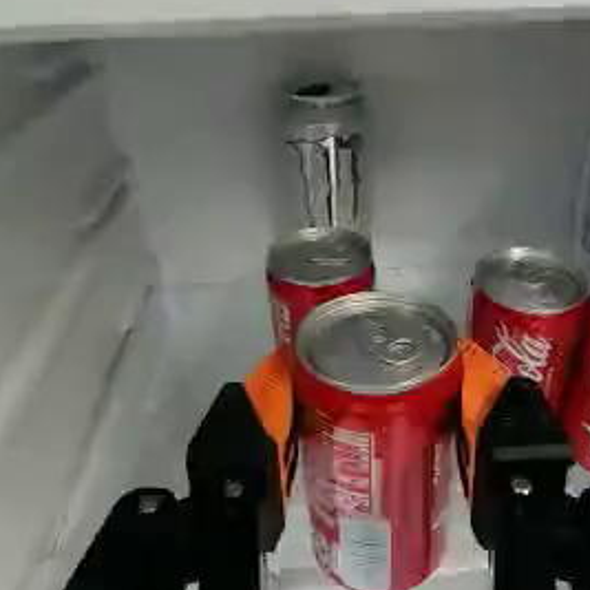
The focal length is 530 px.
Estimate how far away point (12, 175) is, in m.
0.240
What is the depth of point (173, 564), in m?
0.117
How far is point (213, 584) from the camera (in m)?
0.104
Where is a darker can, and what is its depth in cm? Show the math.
Pixel: (531, 295)
Endpoints: (472, 309), (579, 336)
Span in pixels = sqrt((579 - 472)**2 + (336 - 309)**2) = 110 px
Physical span ~ 5.0 cm
Distance = focal length * physical span / span in pixels = 530 * 5.0 / 110 = 24.1 cm
